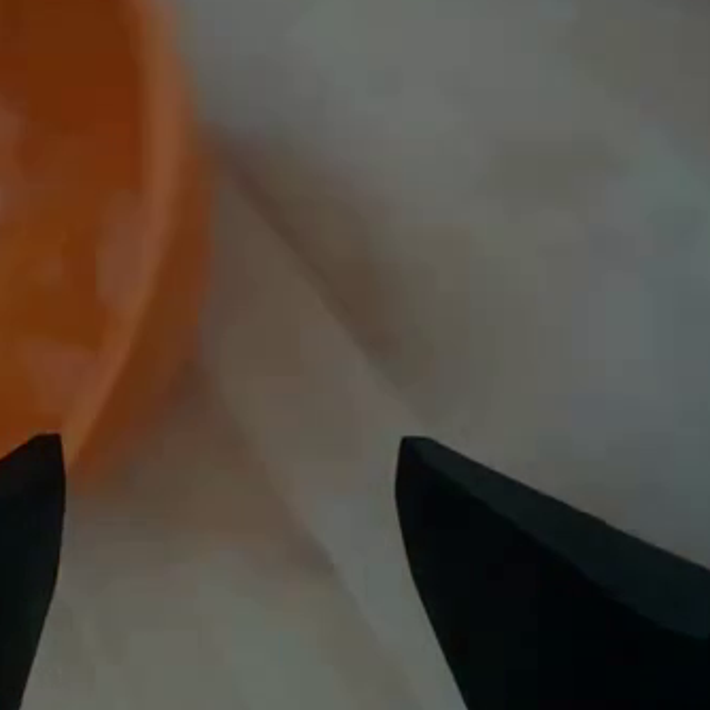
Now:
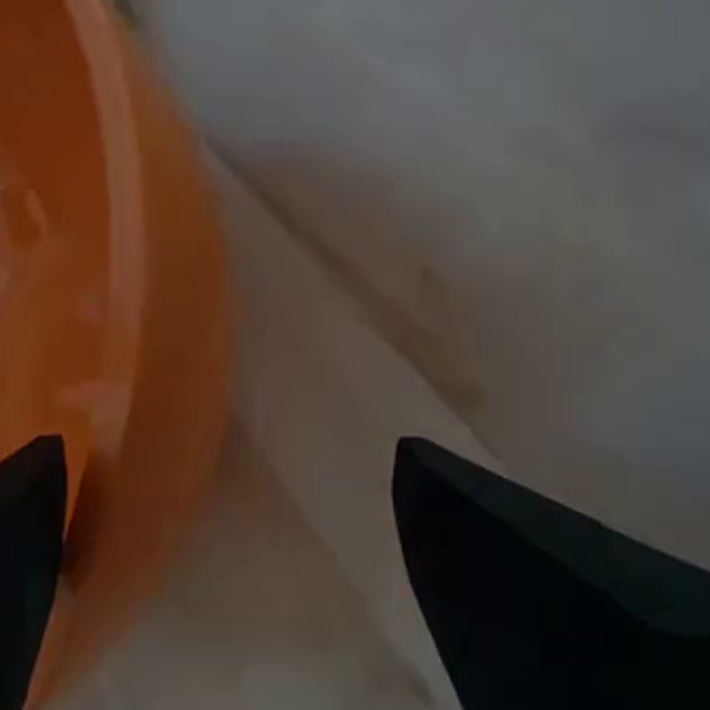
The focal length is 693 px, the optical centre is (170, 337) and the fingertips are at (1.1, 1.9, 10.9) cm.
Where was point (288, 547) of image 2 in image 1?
[224, 452]
